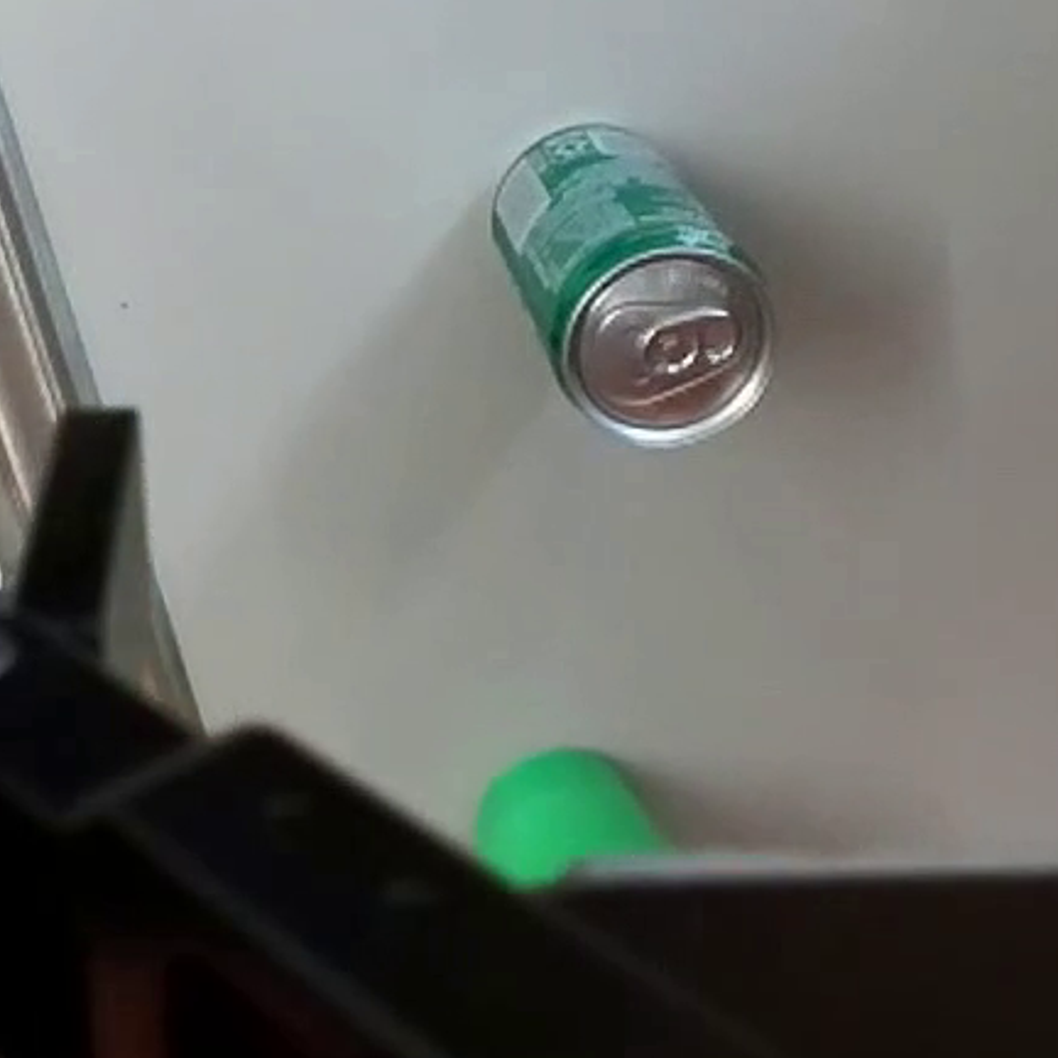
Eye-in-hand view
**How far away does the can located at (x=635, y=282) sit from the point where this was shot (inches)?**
17.3 in or so.

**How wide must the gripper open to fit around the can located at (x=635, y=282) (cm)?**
Something like 5.2 cm.

